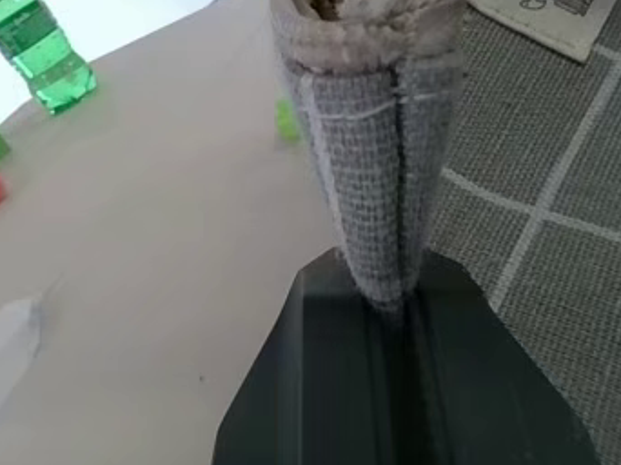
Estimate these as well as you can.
The nearer to the camera, of pixel column 329, row 108 and pixel column 260, row 118, is pixel column 329, row 108.
Between pixel column 469, row 320 and pixel column 578, row 200, the one that comes first in depth is pixel column 469, row 320.
The camera depth at pixel column 249, row 384 is 2.8 inches.
